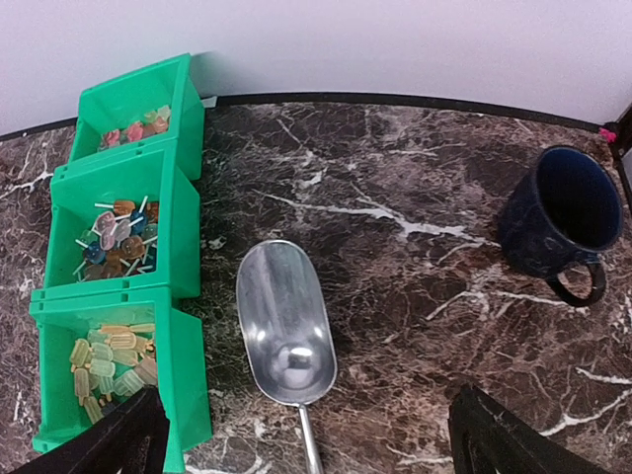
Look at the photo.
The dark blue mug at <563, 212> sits two hundred ninety-one millimetres from the gripper's fingertips.
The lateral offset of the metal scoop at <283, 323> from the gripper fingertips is seventeen millimetres to the left.
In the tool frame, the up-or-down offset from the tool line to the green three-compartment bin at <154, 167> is twenty-eight millimetres up.
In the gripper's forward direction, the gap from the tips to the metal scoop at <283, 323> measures one hundred twenty millimetres.
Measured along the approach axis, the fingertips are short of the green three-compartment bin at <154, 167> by two hundred one millimetres.
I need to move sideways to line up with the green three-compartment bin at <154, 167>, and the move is one hundred thirty millimetres to the left.
